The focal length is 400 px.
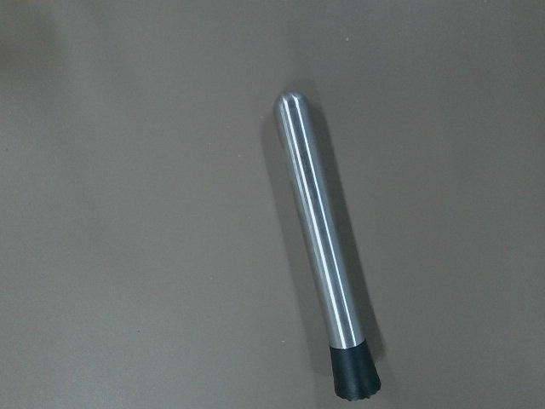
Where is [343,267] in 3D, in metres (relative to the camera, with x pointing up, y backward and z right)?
(-0.041, -0.268, 0.048)

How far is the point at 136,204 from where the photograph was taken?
273mm

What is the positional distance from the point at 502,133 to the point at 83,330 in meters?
0.329

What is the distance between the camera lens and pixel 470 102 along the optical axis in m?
0.282

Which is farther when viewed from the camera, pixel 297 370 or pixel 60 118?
pixel 297 370

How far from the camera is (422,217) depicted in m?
0.285

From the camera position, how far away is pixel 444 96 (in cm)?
28.0

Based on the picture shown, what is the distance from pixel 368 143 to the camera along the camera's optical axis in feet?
0.917

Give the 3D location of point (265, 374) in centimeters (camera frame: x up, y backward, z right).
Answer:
(-12.1, -28.6, -0.6)

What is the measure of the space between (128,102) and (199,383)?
203mm

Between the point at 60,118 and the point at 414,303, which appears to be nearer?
the point at 60,118

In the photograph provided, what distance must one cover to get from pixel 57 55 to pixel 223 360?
0.780 feet

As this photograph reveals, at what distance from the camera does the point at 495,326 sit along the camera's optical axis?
0.964 ft

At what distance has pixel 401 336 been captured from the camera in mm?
290

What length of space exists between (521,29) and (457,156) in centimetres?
10.1

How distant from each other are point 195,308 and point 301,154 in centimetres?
13.1

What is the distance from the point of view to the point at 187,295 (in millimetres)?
279

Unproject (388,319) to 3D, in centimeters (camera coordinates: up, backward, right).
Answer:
(-8.2, -28.9, 8.4)

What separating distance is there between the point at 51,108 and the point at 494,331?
35.3cm

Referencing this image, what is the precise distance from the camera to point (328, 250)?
0.264 metres
